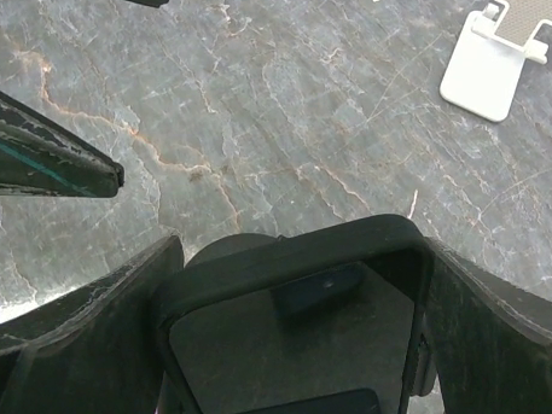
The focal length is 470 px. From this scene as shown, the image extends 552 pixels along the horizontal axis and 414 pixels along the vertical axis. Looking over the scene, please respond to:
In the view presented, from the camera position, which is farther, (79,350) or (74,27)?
(74,27)

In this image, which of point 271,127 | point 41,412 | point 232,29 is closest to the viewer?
point 41,412

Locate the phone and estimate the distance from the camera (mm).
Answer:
(284, 366), 141 mm

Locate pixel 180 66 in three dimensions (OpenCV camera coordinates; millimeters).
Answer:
(-83, -123, 413)

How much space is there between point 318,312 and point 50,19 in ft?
1.340

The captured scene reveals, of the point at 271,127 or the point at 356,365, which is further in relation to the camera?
the point at 271,127

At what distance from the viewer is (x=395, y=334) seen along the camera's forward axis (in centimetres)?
14.2

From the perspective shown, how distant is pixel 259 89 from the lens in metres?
0.411

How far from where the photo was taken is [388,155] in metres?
0.400

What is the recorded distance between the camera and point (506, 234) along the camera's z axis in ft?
1.264

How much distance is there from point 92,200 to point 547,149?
39.4 centimetres

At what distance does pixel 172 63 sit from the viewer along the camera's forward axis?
1.358ft

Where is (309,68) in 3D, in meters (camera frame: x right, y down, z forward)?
(0.031, -0.126, 0.421)

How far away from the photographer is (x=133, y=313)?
4.31 inches

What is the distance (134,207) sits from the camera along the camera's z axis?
1.229ft

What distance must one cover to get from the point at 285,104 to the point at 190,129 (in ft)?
0.277

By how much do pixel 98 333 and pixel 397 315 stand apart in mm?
81

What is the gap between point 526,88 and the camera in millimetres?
429
